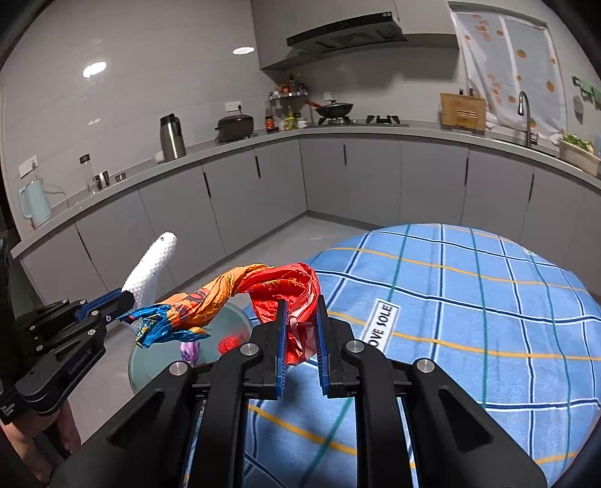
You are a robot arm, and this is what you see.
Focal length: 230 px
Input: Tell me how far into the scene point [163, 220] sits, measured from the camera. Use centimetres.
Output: 110.5
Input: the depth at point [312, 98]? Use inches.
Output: 78.0
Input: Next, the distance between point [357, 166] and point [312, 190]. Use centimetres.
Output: 48.1
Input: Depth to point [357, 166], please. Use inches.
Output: 58.9
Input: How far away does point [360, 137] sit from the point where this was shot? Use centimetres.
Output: 136.4
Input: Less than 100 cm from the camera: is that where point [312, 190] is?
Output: No.
